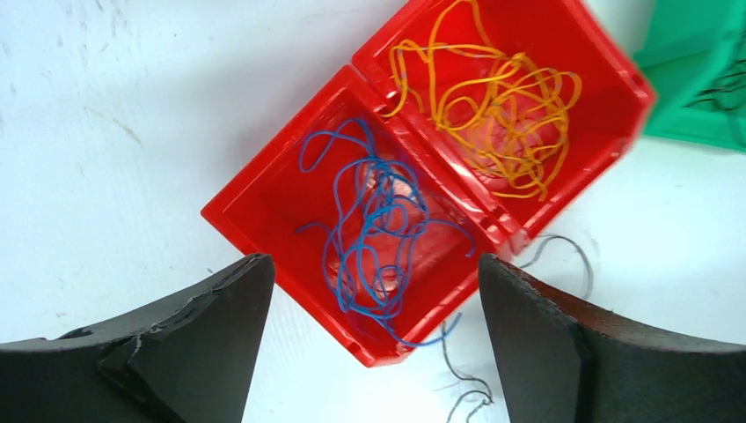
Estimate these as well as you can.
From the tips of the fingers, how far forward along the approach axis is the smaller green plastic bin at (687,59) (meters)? Around 0.158 meters forward.
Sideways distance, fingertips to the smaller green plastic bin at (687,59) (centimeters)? Maybe 20.5 centimeters right.
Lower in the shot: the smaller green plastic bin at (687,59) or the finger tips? The finger tips are lower in the shot.
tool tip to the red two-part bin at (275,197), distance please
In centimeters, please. Roughly 16.3 centimeters.
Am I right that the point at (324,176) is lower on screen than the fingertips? No.
